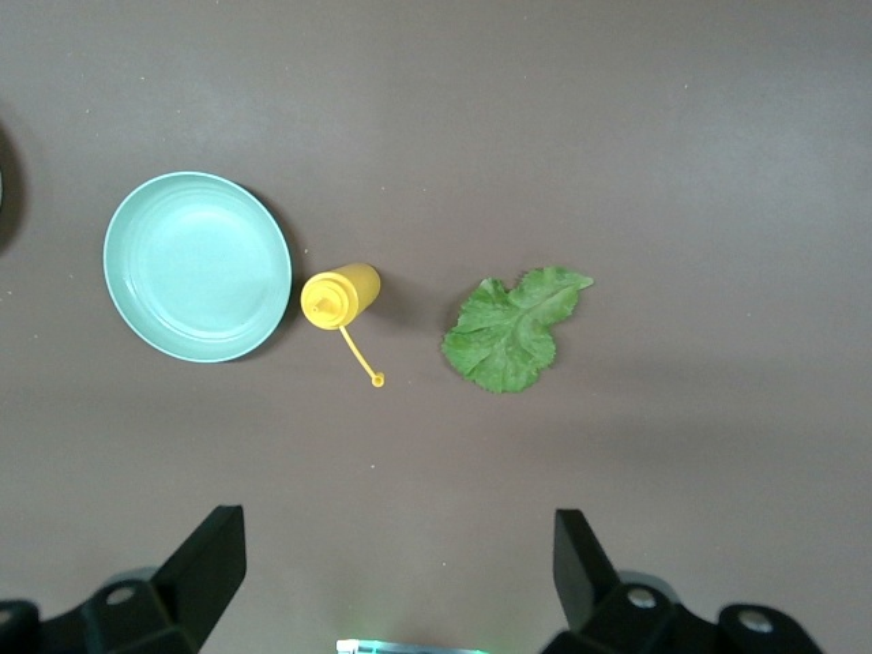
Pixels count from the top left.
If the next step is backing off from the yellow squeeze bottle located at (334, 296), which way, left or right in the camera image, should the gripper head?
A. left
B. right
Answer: B
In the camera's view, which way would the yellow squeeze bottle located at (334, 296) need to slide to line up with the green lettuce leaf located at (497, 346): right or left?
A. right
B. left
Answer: A
